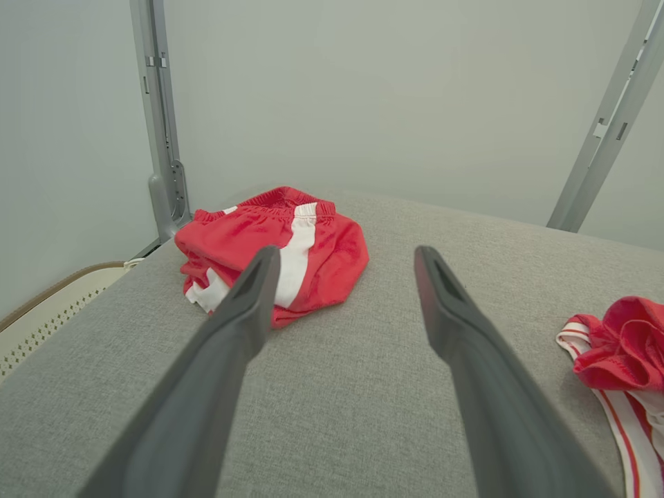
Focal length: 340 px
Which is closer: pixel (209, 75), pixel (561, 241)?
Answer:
pixel (561, 241)
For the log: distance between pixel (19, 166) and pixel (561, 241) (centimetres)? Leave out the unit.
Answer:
79.4
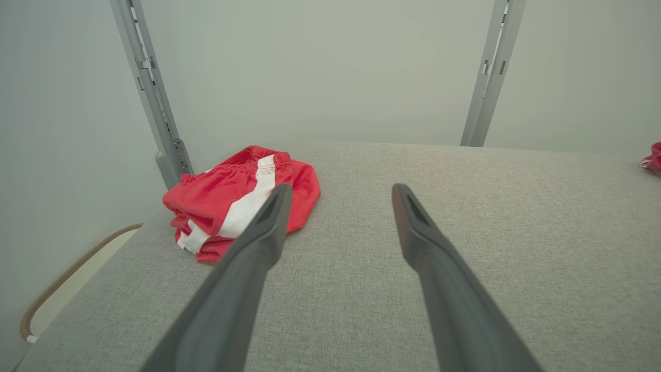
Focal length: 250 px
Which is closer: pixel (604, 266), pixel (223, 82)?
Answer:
pixel (604, 266)
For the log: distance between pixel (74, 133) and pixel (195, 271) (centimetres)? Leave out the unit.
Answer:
51.2
